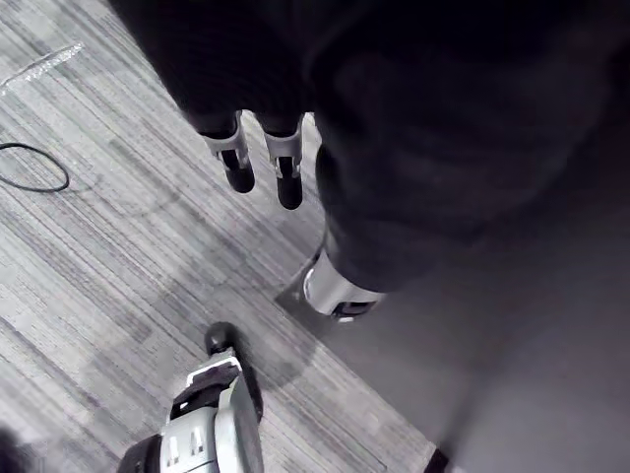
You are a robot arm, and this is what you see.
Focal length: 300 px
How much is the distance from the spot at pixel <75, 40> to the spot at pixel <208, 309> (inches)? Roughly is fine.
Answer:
26
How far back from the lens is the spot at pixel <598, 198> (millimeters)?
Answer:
68
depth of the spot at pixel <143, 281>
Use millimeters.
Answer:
581
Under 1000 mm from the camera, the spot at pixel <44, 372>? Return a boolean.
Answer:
true
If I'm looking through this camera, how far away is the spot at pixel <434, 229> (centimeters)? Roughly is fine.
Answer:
10
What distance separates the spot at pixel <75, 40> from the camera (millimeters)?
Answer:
636
